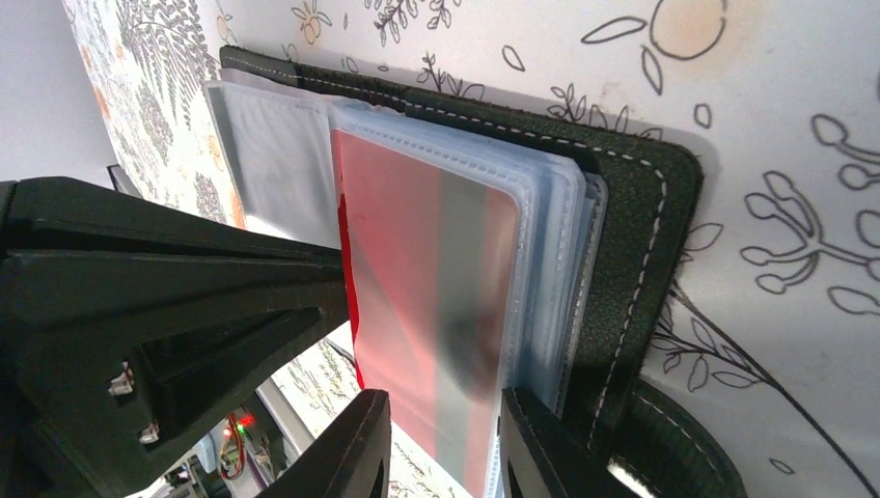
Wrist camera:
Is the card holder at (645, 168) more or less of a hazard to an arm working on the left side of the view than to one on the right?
less
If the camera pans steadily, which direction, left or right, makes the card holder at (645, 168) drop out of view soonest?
left
